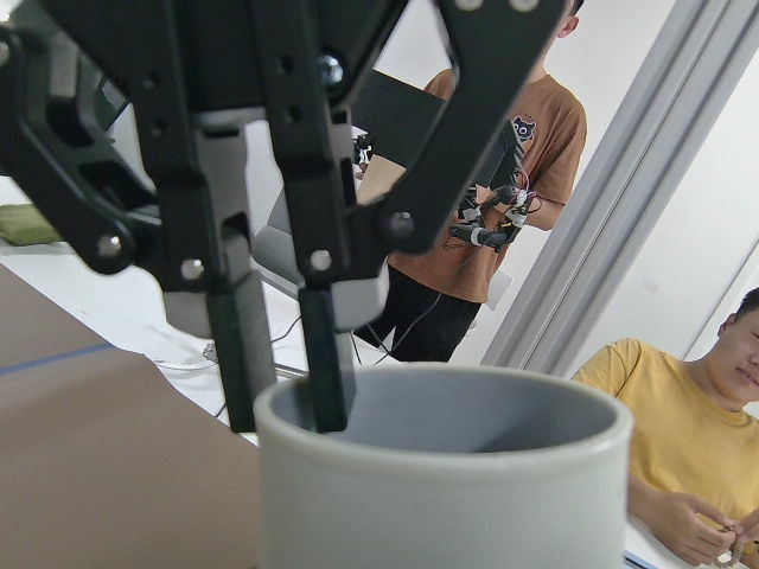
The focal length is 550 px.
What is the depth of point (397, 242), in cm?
11.6
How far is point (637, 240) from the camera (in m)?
0.393
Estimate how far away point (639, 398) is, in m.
1.203
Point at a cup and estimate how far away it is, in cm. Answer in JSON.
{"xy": [459, 467], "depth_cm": 9.5}
